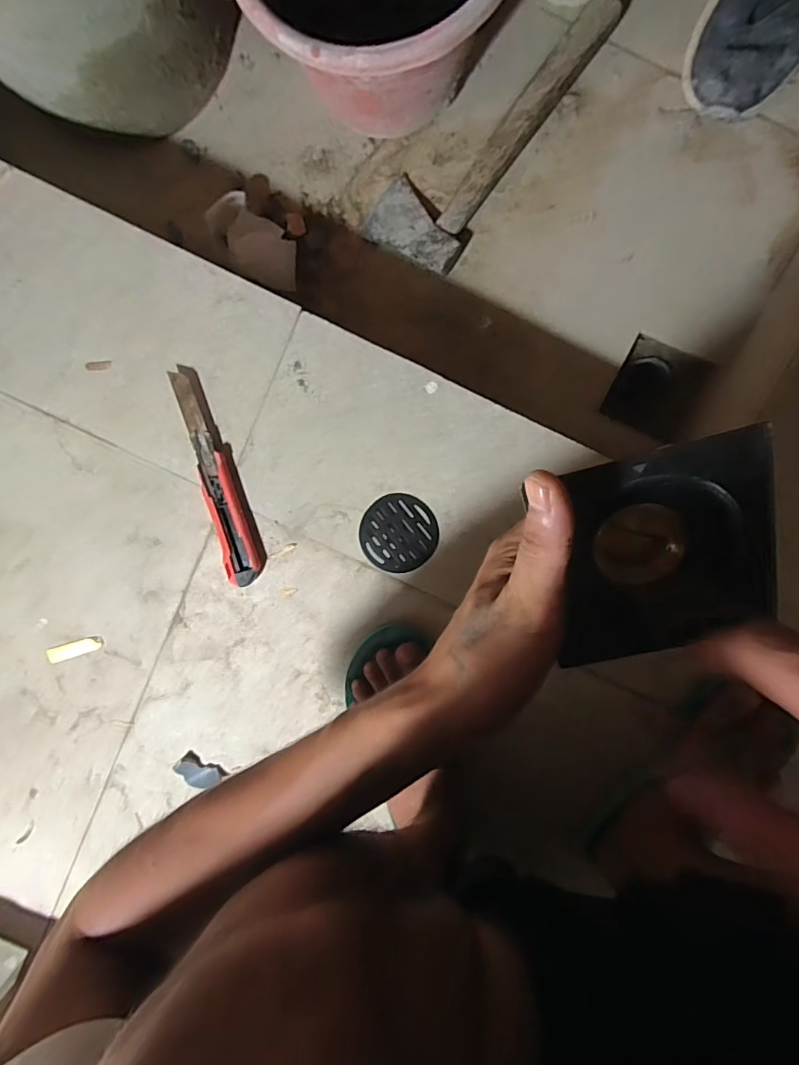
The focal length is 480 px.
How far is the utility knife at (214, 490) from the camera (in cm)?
47.1
